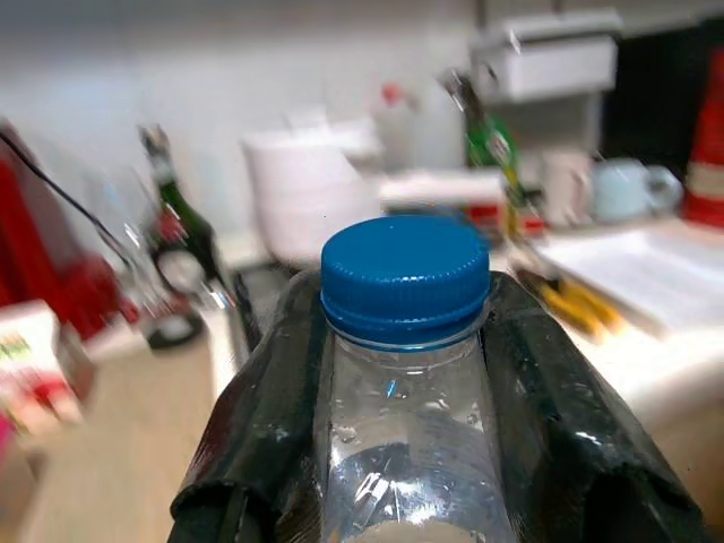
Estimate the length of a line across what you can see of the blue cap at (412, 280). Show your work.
Real size: about 2.7 cm
Endpoints: (322, 280), (489, 280)
Apparent size = 489 - 322 = 167 px
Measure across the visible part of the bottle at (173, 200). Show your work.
Real size: about 25.1 cm
Endpoints: (159, 127), (191, 293)
Apparent size = sqrt((191 - 159)^2 + (293 - 127)^2) = 169 px
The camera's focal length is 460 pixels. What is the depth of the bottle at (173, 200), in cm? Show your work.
Distance = focal length * real size / apparent size = 460 * 25.1 / 169 = 68.3 cm
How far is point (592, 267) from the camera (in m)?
0.597
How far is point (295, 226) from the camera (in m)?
0.580
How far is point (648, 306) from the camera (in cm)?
48.3
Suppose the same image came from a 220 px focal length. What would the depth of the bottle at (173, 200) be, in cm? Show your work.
Distance = focal length * real size / apparent size = 220 * 25.1 / 169 = 32.7 cm
